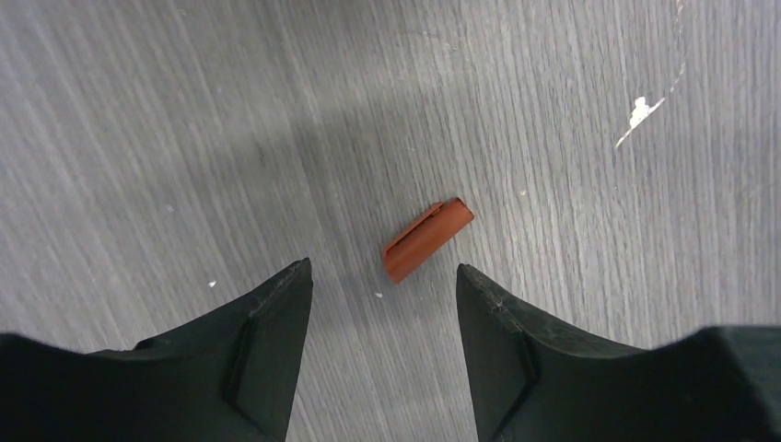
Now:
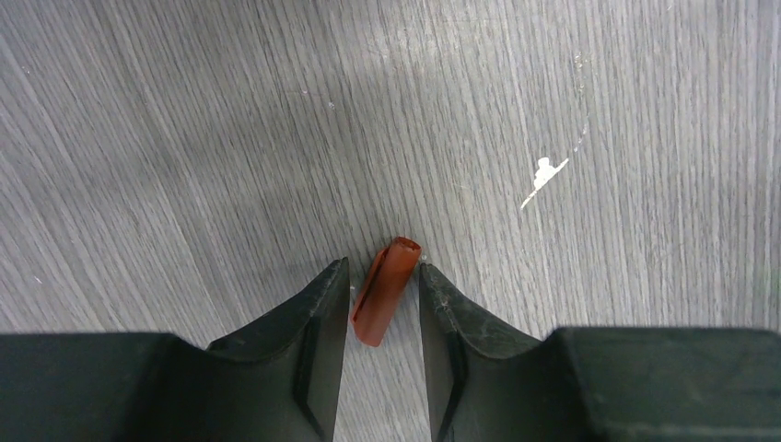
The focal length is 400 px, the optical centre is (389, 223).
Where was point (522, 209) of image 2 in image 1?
[617, 147]
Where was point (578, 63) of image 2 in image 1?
[679, 5]
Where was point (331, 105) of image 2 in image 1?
[447, 45]
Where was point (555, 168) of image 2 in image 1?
[651, 107]
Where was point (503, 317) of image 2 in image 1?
[593, 254]
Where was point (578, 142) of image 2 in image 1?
[674, 82]
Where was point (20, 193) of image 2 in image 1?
[164, 125]
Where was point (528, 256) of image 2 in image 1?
[620, 194]
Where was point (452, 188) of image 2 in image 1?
[553, 125]
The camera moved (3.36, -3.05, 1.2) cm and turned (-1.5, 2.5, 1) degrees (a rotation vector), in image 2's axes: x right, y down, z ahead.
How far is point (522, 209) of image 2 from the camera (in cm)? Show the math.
Same point in image 1: (617, 147)
Lens distortion: small
Without the rotation = (617, 147) rotated by (1.5, -2.5, -1) degrees = (594, 134)
Disparity in y = 134 - 209 = -75 px
Pixels from centre = 134 - 223 = -89 px
Depth = (focal length × move down - pixels from centre × move ahead) / disparity = (400 × (-3.05) - (-89) × 1.2) / (-75) = (-1220 - (-106.8)) / (-75) = -1113.2 / (-75) = 14.8 cm
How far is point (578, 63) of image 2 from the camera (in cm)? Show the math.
Same point in image 1: (679, 5)
Lens distortion: small
Without the rotation = (679, 5) rotated by (1.5, -2.5, -1) degrees = (653, -7)
Disparity in x = 653 - 578 = 75 px
Pixels from centre = 653 - 389 = 264 px
Depth = (focal length × move right - pixels from centre × move ahead) / disparity = (400 × 3.36 - 264 × 1.2) / 75 = (1344 - 316.8) / 75 = 1027.2 / 75 = 13.7 cm
